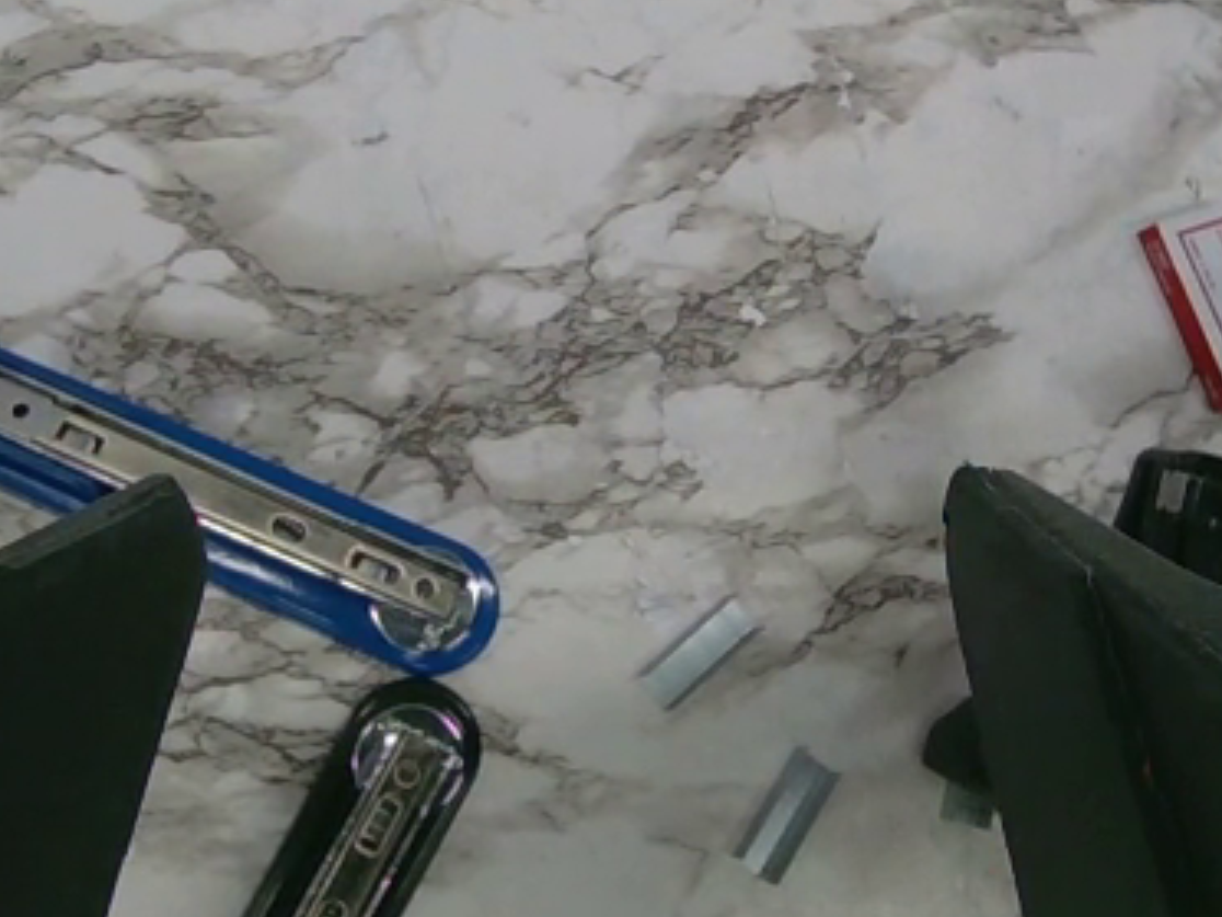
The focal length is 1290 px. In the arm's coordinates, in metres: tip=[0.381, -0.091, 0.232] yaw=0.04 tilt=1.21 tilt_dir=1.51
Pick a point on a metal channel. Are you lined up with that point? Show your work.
Metal channel: at (244, 511)
Going straight down, the gripper lands at: (390, 654)
Error right in the image ~ -0.040 m
Error up in the image ~ 0.033 m
Image right, in the arm's axes = (cos(yaw), sin(yaw)) = (cos(0.04), sin(0.04)) = (0.999, 0.040)
Image up, in the arm's axes = (-sin(yaw), cos(yaw)) = (-0.040, 0.999)
Move = error right * image right + error up * image up = -0.040 * (0.999, 0.040) + 0.033 * (-0.040, 0.999) = (-0.041, 0.031) m
Goal = tip + move = (0.381, -0.091) + (-0.041, 0.031) = (0.340, -0.060) m
Distance to move = sqrt((-0.041)**2 + 0.031**2) = 0.051 m
Lined up (within 0.02 m)? 0.051 >= 0.02, so no
